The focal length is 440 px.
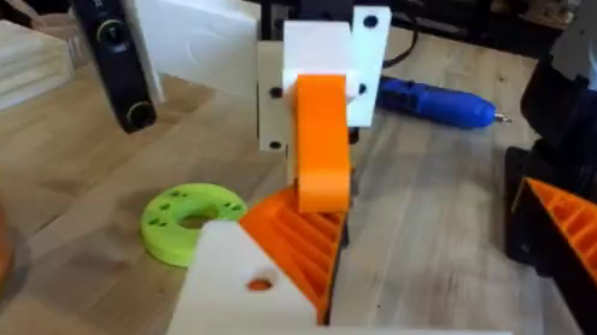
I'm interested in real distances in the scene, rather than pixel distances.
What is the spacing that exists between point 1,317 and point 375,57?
306mm

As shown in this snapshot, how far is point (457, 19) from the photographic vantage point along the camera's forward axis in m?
1.526

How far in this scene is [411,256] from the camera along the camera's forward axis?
1.301 feet

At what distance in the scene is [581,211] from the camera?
5.86 inches

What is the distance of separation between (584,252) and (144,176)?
401 mm

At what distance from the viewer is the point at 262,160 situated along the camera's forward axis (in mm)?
492

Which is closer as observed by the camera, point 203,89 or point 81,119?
point 81,119

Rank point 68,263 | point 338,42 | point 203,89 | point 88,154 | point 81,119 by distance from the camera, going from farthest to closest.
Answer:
point 203,89 > point 81,119 > point 88,154 > point 68,263 > point 338,42

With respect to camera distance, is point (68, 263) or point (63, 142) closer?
point (68, 263)

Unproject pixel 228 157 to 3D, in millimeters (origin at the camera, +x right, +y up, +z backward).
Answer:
(-78, 11, -492)

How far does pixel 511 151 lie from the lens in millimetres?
546

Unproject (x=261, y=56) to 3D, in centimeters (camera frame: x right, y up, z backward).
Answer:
(-2.0, 6.1, -24.3)

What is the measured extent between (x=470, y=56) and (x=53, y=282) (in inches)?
30.94

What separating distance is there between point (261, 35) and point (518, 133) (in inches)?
19.49

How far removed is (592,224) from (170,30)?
244 millimetres

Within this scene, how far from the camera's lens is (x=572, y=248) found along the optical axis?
0.445ft

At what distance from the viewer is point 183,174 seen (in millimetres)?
458

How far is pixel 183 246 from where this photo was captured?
35.5cm

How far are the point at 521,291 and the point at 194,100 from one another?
0.438 metres

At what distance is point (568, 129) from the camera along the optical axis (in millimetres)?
382

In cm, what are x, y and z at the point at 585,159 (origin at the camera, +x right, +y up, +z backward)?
(25.5, 0.7, -38.1)

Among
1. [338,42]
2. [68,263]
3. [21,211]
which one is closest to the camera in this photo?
[338,42]

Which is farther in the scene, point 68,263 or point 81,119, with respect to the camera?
point 81,119
